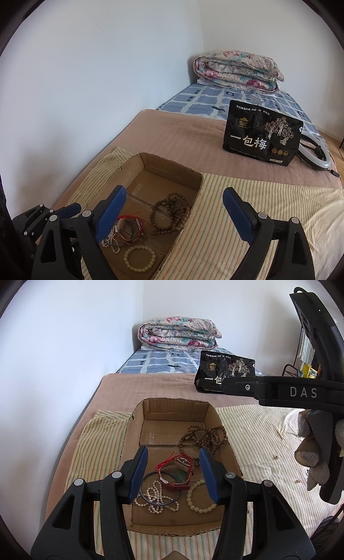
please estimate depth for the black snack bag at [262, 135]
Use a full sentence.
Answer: The depth at the black snack bag at [262, 135] is 301 mm.
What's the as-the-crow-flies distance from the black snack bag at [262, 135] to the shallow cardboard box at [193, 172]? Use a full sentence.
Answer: Going straight from the black snack bag at [262, 135] to the shallow cardboard box at [193, 172] covers 226 mm.
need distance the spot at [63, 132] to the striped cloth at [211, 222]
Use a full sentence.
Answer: The distance from the spot at [63, 132] to the striped cloth at [211, 222] is 449 mm.
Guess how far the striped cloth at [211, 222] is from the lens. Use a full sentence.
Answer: In camera coordinates, the striped cloth at [211, 222] has a depth of 226 mm.
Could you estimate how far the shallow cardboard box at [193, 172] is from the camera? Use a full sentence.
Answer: Seen from the camera, the shallow cardboard box at [193, 172] lies at a depth of 253 mm.
